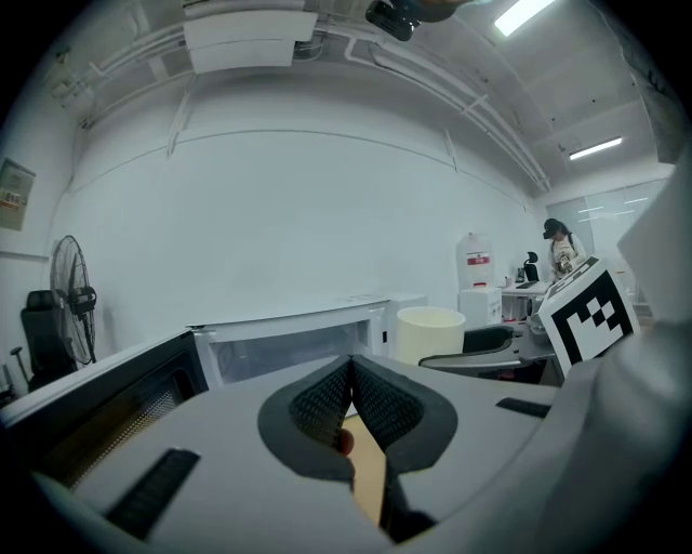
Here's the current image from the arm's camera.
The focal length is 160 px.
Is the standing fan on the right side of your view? No, the standing fan is on the left side.
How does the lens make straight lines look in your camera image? Curved, with fisheye distortion
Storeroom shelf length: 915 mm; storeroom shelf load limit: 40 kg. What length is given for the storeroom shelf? The storeroom shelf is 915 mm long.
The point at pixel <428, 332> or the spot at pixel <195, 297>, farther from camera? The spot at pixel <195, 297>.
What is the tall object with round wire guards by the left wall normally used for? Blowing air to cool people
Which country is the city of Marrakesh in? Morocco
